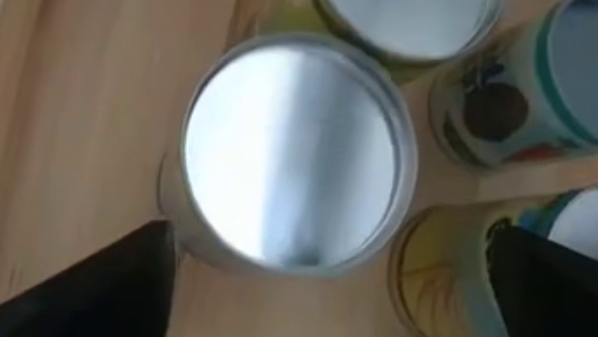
[request] How far does the silver-topped can at [297, 152] sit from the gripper fingertips? Roughly is fine.
[reply] 2 inches
